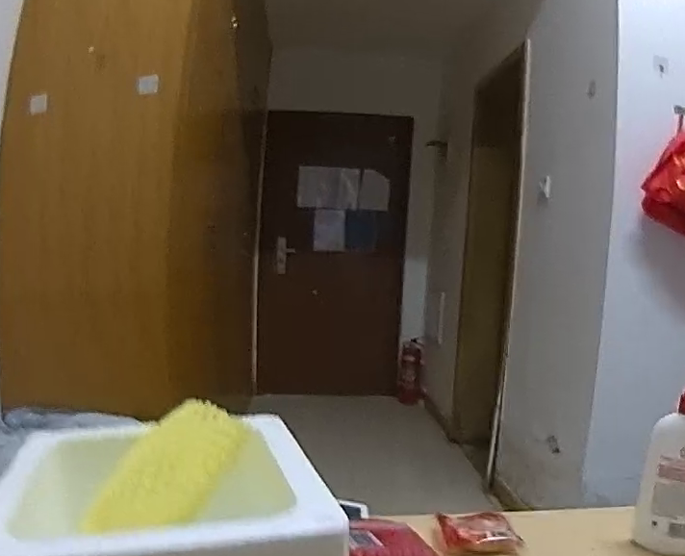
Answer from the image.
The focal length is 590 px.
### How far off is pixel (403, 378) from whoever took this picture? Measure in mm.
4084mm

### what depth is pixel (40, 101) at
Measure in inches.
63.8in

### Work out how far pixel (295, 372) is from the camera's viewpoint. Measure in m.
4.211m

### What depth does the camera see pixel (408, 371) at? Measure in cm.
407.5cm

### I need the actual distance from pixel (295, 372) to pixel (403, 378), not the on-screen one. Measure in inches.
30.5in

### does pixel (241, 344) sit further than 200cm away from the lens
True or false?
true

